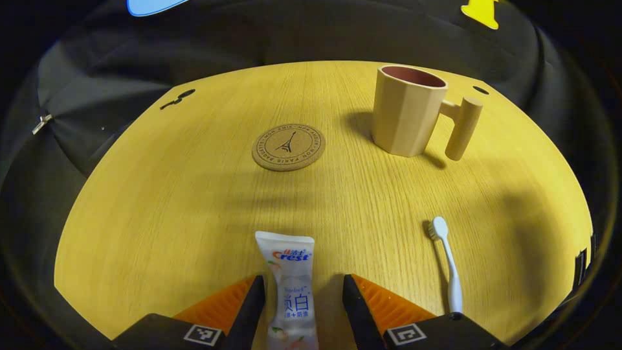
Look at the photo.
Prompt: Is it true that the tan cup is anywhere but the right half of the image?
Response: no

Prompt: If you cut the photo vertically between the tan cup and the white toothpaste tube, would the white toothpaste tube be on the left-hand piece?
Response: yes

